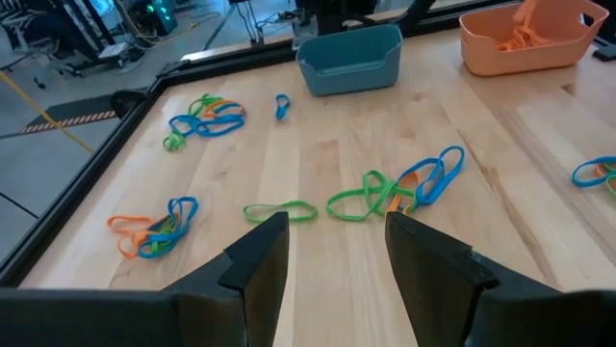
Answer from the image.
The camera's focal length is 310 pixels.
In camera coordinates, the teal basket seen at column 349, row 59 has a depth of 52.1cm.
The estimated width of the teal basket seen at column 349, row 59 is 14.3cm.
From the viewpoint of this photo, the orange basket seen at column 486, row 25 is 45.7cm away.
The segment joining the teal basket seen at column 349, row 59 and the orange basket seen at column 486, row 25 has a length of 20.7cm.
